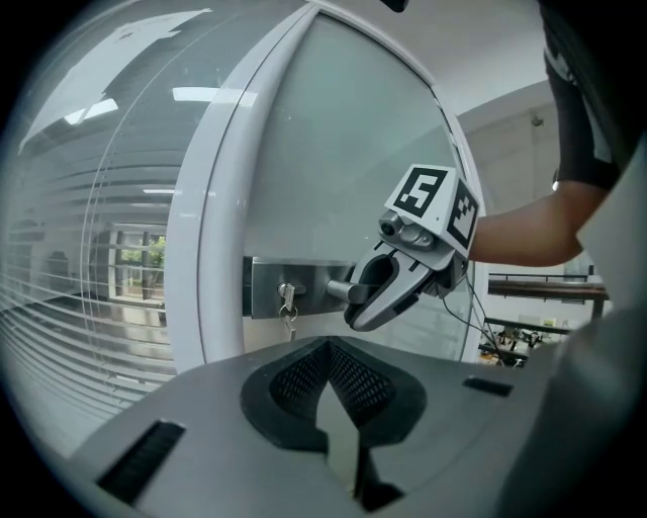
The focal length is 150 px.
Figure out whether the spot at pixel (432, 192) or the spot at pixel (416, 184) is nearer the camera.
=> The spot at pixel (432, 192).
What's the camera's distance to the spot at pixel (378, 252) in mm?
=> 188 mm.
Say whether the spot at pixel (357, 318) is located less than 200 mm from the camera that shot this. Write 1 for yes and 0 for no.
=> 1
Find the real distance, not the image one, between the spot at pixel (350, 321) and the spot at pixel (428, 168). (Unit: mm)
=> 188 mm.
